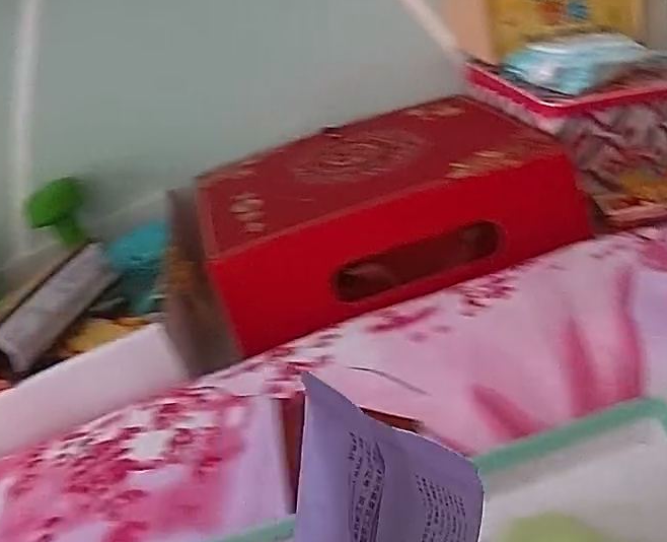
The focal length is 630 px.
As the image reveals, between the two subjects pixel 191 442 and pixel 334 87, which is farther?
pixel 334 87

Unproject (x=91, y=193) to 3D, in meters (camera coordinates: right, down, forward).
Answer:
(-0.282, -0.104, 0.703)

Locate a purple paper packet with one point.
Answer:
(383, 525)

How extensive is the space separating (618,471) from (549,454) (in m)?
0.038

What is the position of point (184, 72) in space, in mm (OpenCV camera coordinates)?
(-163, -232, 673)

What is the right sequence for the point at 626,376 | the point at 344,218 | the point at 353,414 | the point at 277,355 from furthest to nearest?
the point at 344,218
the point at 277,355
the point at 626,376
the point at 353,414

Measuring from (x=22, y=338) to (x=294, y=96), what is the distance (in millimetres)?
413

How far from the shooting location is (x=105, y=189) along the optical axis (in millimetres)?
706

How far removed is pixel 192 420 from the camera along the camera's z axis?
0.398 m

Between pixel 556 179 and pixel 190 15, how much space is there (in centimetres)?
42.0

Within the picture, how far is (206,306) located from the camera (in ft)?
1.994

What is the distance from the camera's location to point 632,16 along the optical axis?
626 millimetres

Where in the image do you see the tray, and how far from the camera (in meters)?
(576, 433), 0.277 meters

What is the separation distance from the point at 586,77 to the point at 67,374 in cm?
52.5

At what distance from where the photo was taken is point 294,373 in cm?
41.1

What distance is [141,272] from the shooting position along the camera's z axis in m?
0.625

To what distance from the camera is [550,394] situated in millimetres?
331

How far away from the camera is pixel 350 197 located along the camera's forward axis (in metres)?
0.534

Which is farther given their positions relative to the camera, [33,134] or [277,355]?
[33,134]
